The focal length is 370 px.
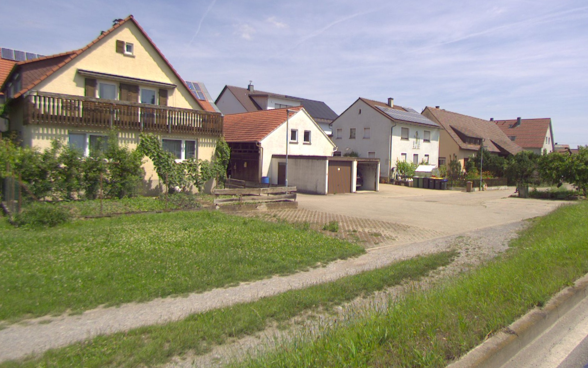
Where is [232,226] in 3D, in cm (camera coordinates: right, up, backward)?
(-158, -106, -986)

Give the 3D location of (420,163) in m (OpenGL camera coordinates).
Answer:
(14.44, 2.27, -41.76)

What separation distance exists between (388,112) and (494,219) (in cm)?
2746

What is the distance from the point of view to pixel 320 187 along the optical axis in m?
25.3

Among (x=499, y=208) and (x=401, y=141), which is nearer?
(x=499, y=208)

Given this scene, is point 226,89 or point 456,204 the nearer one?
point 456,204

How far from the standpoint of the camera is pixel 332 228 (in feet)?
36.1

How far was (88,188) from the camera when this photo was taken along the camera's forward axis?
16.6m

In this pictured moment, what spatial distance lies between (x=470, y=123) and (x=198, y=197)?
5225cm

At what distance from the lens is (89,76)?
19.2 meters

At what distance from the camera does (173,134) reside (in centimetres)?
2020

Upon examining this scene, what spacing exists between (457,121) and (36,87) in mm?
53501

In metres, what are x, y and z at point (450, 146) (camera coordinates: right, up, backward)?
(21.84, 5.03, -51.00)

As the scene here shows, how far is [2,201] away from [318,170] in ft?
54.9

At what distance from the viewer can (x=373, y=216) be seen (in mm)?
14026

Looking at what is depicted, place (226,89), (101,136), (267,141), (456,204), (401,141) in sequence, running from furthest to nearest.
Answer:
(226,89), (401,141), (267,141), (456,204), (101,136)

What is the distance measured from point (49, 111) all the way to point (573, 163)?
30807mm

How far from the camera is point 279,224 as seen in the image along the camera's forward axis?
1038 cm

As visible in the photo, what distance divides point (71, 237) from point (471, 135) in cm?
5280

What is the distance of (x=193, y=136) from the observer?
20939mm

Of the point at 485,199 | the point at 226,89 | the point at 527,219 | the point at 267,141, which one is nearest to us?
the point at 527,219

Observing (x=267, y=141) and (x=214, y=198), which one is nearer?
(x=214, y=198)

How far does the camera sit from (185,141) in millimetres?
21146
